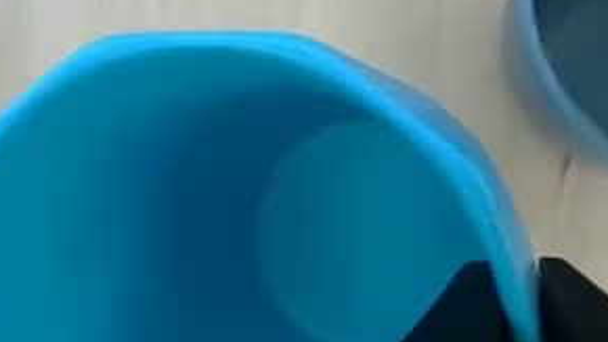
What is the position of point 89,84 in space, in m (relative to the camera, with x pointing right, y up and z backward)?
(-0.029, 0.012, -0.105)

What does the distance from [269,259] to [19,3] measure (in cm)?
15.5

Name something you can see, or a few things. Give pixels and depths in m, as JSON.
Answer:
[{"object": "light blue mug", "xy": [206, 263], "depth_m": 0.150}]

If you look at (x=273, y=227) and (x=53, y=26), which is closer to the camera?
(x=273, y=227)

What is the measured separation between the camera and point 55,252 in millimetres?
122

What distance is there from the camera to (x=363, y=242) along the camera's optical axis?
0.501ft

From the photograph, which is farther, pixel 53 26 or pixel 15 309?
pixel 53 26

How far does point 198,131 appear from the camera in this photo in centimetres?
13.3

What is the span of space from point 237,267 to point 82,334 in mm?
38

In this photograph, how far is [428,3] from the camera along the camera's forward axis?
23.1 cm

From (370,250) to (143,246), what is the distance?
0.153ft

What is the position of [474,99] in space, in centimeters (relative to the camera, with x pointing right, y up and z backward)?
(5.9, 2.5, -22.8)

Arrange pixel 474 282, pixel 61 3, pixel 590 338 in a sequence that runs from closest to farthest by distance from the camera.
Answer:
1. pixel 590 338
2. pixel 474 282
3. pixel 61 3

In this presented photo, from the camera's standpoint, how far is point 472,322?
7.7cm

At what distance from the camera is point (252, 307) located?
0.155m

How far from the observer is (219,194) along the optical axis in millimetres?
149

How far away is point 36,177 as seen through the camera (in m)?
0.114

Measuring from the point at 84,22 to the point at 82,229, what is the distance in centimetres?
14.8
